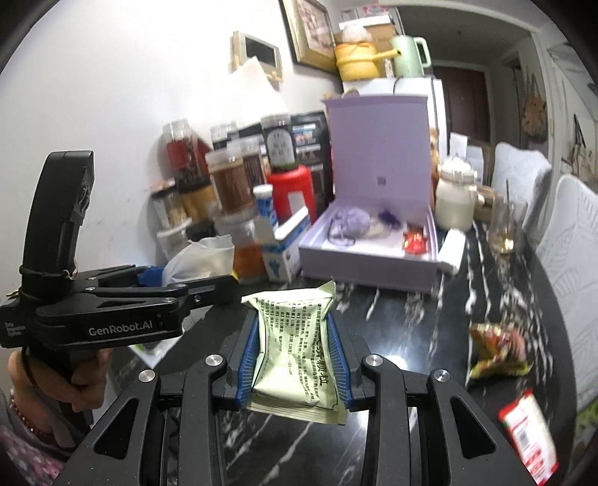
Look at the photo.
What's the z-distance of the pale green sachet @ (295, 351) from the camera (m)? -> 0.100m
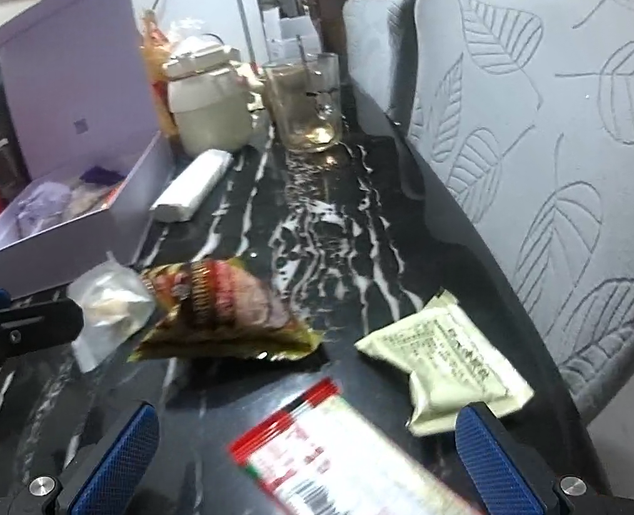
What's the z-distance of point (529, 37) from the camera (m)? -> 0.279m
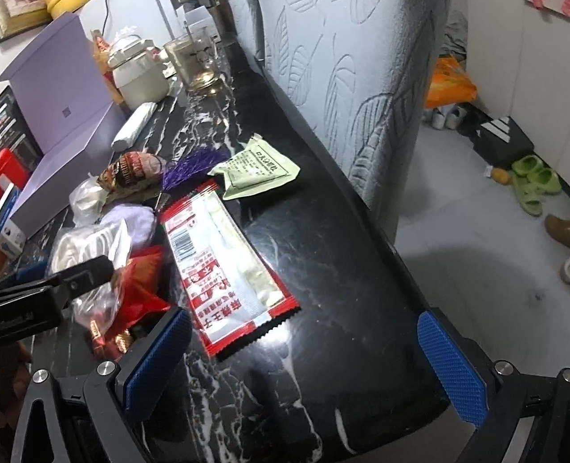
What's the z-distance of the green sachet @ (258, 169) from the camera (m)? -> 0.223m
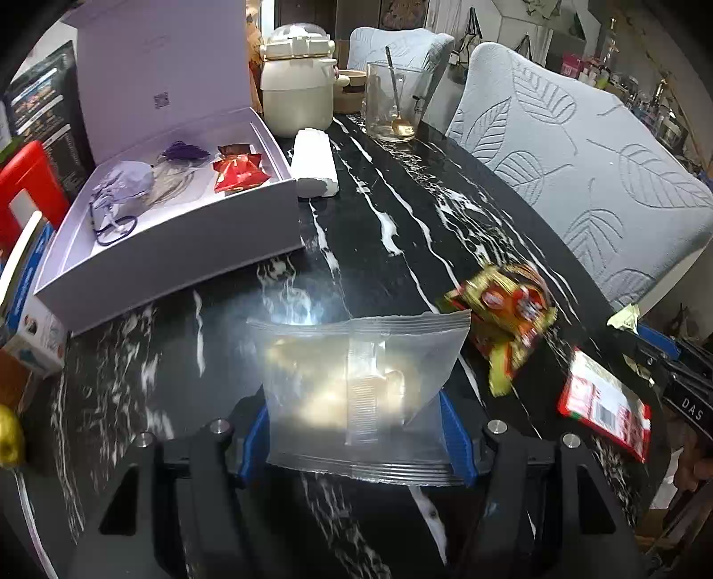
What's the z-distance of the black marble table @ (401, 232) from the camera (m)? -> 0.214m
